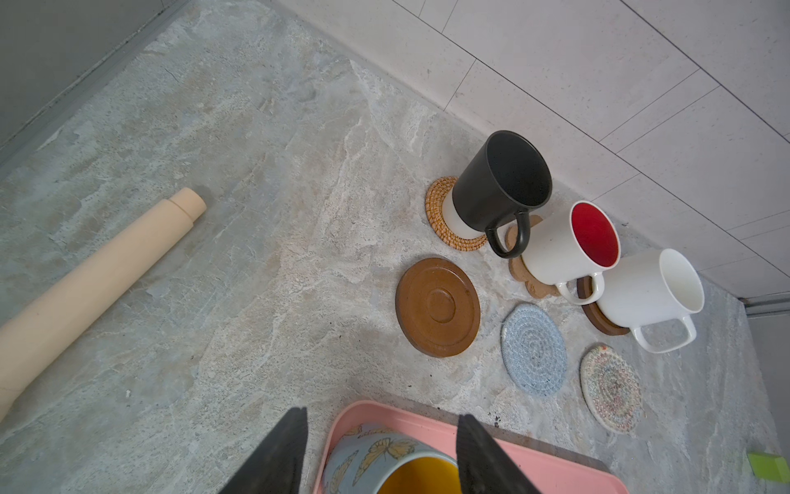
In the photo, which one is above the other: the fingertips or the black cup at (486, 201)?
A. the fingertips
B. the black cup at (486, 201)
B
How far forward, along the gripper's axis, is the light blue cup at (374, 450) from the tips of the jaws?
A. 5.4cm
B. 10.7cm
A
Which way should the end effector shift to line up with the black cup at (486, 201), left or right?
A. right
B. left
A
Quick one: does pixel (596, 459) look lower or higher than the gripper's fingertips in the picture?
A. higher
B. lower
B
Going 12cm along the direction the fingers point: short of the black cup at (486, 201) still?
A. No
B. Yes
B
